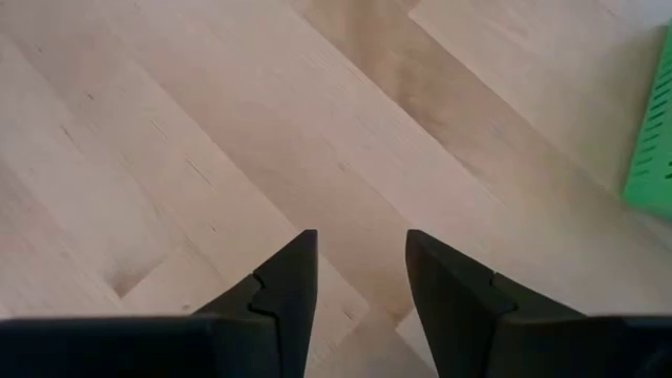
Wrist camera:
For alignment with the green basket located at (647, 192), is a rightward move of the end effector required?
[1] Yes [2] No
[1]
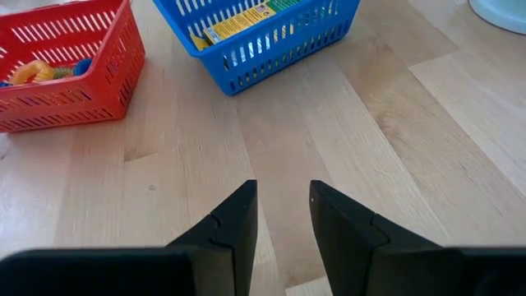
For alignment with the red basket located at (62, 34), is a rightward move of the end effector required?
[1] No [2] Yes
[1]
